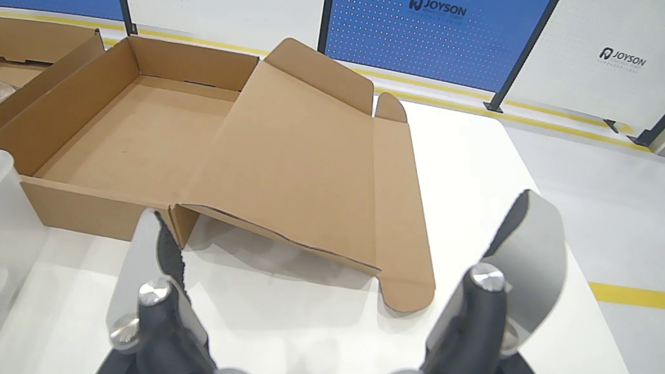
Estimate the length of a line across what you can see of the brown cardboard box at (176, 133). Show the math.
Actual size ≈ 48.0 cm
Edges: (37, 99), (419, 193)
Size in pixels = √((419 − 37)² + (193 − 99)²) = 393 px
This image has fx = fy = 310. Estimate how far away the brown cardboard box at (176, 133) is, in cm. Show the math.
Distance from the camera = focal length × actual size ÷ size in pixels = 310 × 48.0 ÷ 393 = 37.9 cm
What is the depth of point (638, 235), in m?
1.58
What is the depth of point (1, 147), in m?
0.29
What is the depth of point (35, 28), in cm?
45.5
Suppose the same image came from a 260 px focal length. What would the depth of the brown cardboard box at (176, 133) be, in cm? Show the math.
Distance from the camera = focal length × actual size ÷ size in pixels = 260 × 48.0 ÷ 393 = 31.8 cm
